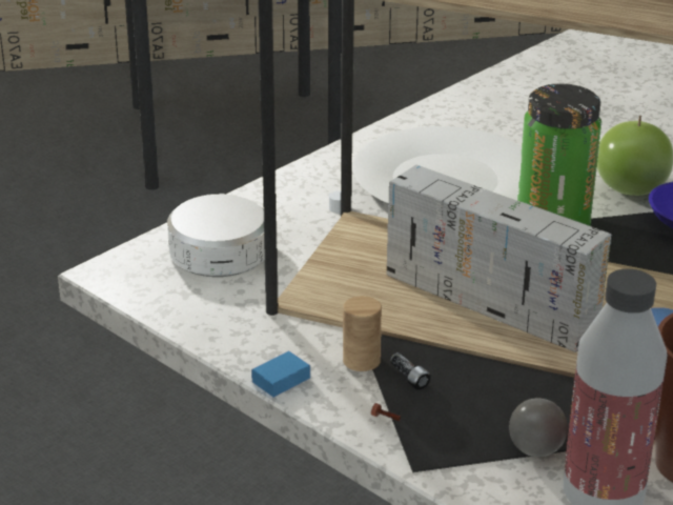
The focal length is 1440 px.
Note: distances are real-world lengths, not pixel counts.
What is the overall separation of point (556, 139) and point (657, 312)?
174 millimetres

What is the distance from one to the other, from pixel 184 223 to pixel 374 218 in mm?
173

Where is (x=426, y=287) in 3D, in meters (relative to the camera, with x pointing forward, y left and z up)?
(1.155, -0.072, -0.028)

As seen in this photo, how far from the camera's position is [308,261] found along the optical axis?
1.196 meters

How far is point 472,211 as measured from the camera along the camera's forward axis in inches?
42.99

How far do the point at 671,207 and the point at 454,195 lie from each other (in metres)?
0.261

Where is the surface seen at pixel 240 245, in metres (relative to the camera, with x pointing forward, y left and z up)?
(1.171, 0.078, 0.006)

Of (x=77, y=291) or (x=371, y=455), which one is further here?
(x=77, y=291)

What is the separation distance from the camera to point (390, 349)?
1.095 metres

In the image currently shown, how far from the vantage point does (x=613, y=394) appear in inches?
34.97

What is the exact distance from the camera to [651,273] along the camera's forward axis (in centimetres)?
118.4

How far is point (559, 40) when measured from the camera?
1.609 metres

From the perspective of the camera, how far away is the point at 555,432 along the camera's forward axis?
966mm

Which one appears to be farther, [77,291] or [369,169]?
[369,169]

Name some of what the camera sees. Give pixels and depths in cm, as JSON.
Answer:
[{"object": "jar", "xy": [561, 150], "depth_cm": 117.5}, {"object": "box", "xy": [496, 255], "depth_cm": 109.4}, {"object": "can", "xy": [217, 235], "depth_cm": 117.5}, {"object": "bolt", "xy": [411, 371], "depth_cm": 104.8}]

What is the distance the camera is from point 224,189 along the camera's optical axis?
2.945 m

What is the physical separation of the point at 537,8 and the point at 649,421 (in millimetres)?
278

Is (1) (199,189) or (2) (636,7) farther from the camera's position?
(1) (199,189)
